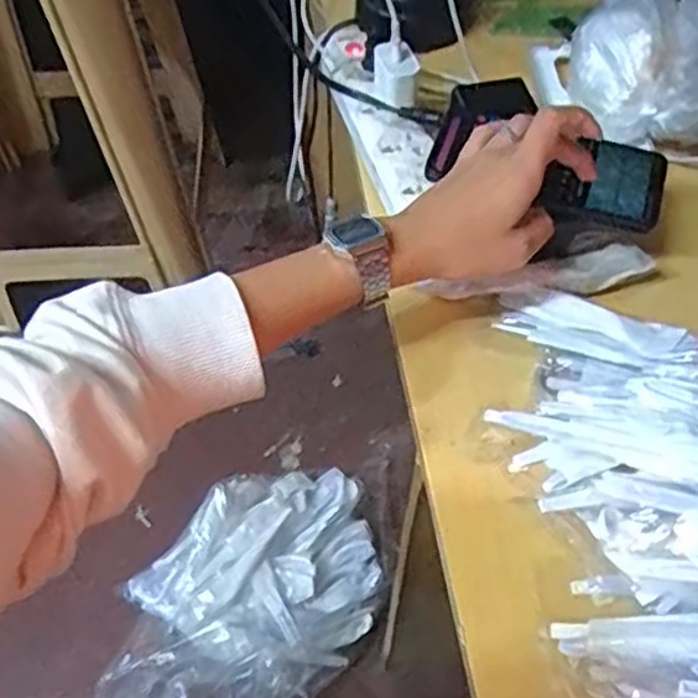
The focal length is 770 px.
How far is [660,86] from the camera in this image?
58.1cm

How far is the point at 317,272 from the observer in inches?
16.70

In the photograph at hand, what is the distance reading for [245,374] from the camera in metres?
0.398

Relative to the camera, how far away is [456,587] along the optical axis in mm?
420

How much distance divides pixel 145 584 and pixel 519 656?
669mm

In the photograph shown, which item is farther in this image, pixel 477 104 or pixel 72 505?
pixel 477 104

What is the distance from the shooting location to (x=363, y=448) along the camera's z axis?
1102 millimetres

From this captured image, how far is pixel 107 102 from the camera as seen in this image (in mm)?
957

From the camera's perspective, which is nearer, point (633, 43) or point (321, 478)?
point (633, 43)

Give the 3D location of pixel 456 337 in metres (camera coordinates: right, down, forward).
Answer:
(0.074, -0.008, 0.531)

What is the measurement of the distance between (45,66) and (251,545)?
82.9 centimetres

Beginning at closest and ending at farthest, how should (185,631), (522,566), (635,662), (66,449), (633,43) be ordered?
1. (66,449)
2. (635,662)
3. (522,566)
4. (633,43)
5. (185,631)

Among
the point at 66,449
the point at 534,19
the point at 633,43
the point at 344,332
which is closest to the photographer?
the point at 66,449

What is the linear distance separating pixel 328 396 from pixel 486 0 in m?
0.589

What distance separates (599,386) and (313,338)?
2.459 ft

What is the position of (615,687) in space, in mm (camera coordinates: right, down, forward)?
(129, 164, 362)

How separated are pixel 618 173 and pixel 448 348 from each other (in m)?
0.169

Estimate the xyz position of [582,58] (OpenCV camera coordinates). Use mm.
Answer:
(185, -229, 618)

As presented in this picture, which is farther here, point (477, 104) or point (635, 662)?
point (477, 104)

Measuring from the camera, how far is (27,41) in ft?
3.791

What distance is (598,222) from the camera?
0.525 metres

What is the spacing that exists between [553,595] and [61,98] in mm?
1244

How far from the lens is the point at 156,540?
1.030 m
